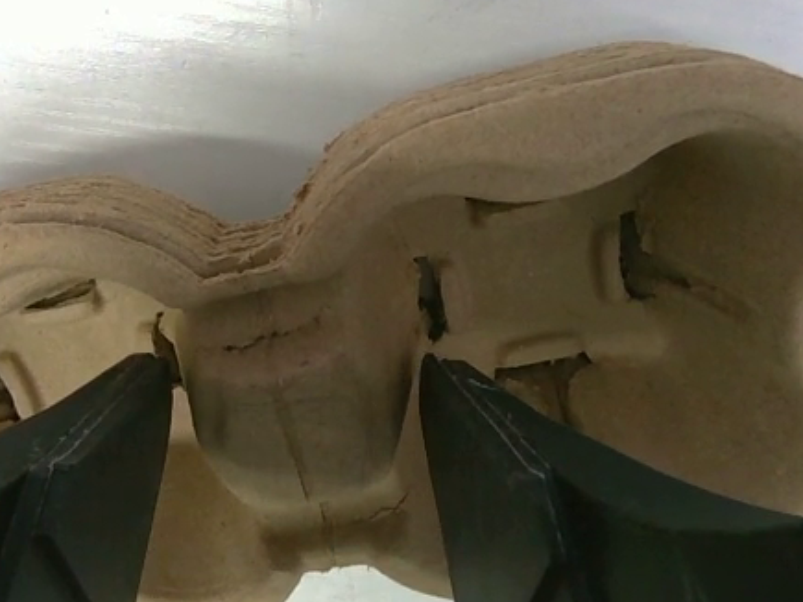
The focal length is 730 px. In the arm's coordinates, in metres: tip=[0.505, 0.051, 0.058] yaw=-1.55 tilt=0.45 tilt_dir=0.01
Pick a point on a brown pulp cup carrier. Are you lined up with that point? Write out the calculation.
Brown pulp cup carrier: at (639, 229)
Going straight down, the gripper lands at: (282, 338)
Gap right in the picture ≈ 0.076 m
Gap up in the picture ≈ 0.018 m
Picture right, in the arm's axes = (cos(yaw), sin(yaw)) = (cos(-1.55), sin(-1.55)) = (0.021, -1.000)
Picture up, in the arm's axes = (-sin(yaw), cos(yaw)) = (1.000, 0.021)
Move = gap right × picture right + gap up × picture up = 0.076 × (0.021, -1.000) + 0.018 × (1.000, 0.021) = (0.020, -0.076) m
Target = tip + move = (0.505, 0.051) + (0.020, -0.076) = (0.525, -0.025) m
Distance to move = √(0.020² + (-0.076)²) = 0.079 m
Lined up (within 0.02 m)? 0.079 ≥ 0.02, so no
